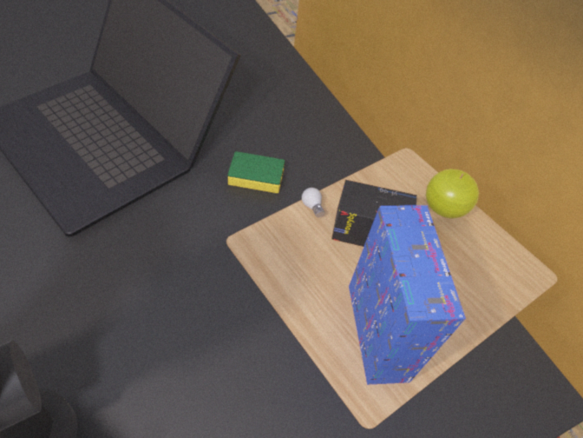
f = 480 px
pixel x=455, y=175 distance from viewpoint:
79.5 cm.
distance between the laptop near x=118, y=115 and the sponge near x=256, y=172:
30.3 cm.
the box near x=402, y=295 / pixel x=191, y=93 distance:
51.1 cm.
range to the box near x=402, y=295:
50.9 cm.
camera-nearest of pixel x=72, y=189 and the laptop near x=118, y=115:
Pixel x=72, y=189.
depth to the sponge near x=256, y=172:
82.5 cm.
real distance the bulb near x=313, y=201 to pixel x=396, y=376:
30.5 cm.
